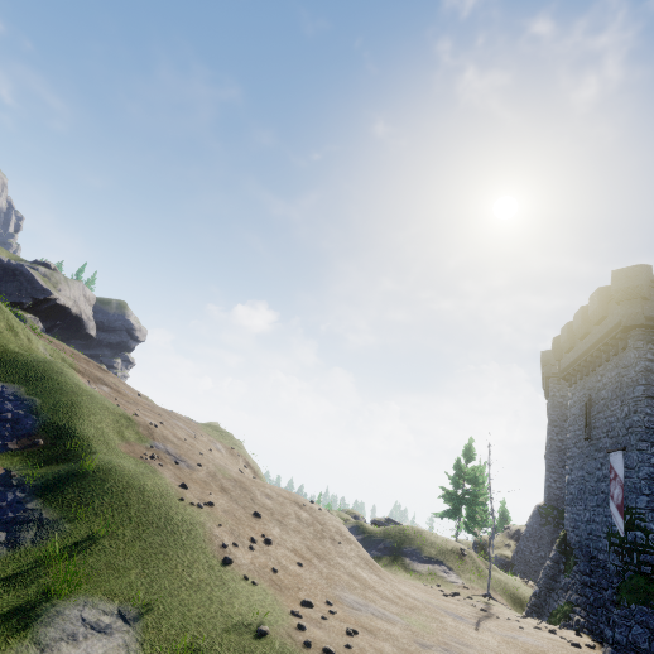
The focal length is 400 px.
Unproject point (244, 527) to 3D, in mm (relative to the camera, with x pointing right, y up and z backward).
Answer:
(-2878, -6770, -13789)

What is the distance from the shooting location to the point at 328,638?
9119 mm

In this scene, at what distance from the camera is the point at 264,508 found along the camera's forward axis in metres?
16.5

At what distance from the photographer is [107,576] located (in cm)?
873

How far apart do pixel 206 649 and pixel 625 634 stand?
17232mm

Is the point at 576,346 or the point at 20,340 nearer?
the point at 20,340

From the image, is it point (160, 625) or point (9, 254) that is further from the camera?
point (9, 254)

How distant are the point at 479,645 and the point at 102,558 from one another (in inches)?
425

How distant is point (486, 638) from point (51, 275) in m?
72.4

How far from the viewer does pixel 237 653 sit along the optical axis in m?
7.75

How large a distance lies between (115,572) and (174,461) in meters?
7.71

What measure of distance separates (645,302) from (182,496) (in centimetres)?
2321

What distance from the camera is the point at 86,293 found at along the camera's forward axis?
70936mm

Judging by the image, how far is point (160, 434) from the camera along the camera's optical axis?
19.1 meters

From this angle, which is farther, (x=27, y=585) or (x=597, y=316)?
(x=597, y=316)

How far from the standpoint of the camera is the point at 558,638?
17.3 meters

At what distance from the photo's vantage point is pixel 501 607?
73.7ft

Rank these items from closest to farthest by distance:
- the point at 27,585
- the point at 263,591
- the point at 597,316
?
1. the point at 27,585
2. the point at 263,591
3. the point at 597,316

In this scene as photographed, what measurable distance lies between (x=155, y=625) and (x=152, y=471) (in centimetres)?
693

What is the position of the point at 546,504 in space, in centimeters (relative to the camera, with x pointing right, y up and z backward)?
(2265, -1849, -4463)

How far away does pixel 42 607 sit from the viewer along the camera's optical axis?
24.2 feet

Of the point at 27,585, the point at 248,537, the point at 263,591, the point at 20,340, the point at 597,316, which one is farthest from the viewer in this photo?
the point at 597,316

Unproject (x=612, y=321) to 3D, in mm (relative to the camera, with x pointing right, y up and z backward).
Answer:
(15313, 352, -22932)
